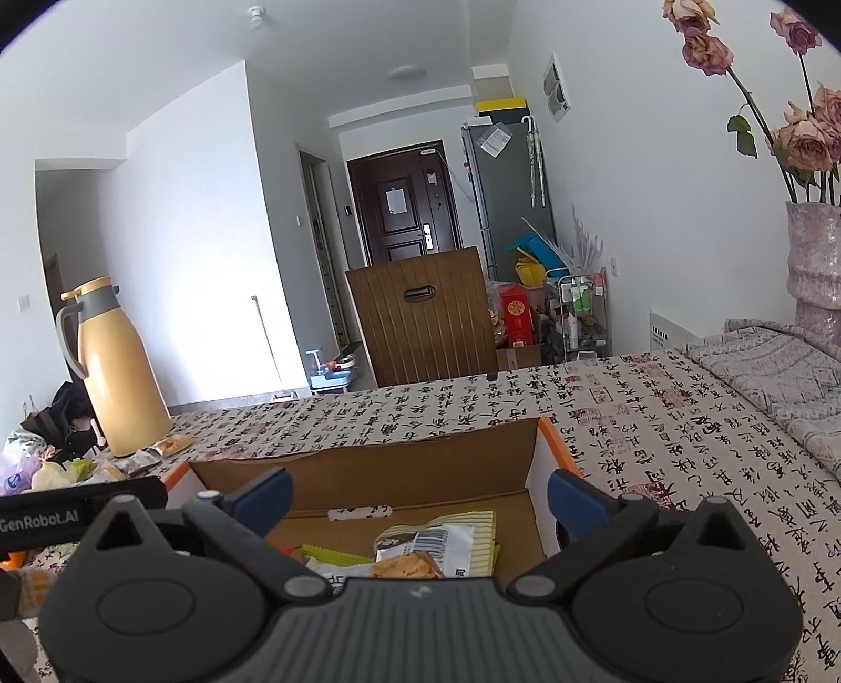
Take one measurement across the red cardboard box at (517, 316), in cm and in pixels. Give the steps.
Actual size ≈ 29.1 cm
Edge pixels: (511, 283), (522, 345)
Size in pixels = √((522 - 511)² + (345 - 283)²) = 63 px
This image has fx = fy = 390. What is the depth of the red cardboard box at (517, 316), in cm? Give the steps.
Distance from the camera = focal length · actual size / size in pixels = 390 · 29.1 / 63 = 180.1 cm
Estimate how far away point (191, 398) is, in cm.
295.8
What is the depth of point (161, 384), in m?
2.95
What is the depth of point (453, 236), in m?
4.34
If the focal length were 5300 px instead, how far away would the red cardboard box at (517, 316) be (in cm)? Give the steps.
Distance from the camera = focal length · actual size / size in pixels = 5300 · 29.1 / 63 = 2448.1 cm
